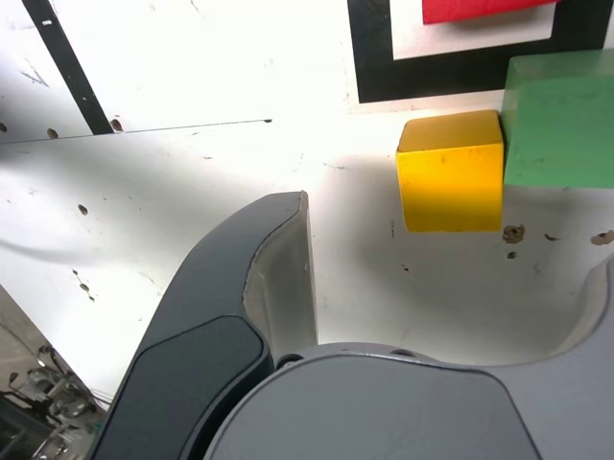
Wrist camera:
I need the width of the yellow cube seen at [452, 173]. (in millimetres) 40 millimetres or so.
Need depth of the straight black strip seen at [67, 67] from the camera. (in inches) Around 9.2 inches.
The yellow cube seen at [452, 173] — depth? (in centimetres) The yellow cube seen at [452, 173] sits about 15.1 centimetres away.
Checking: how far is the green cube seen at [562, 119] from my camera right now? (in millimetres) Close to 128 millimetres.
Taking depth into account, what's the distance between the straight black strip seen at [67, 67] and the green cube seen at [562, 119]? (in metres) I'd say 0.268 metres.
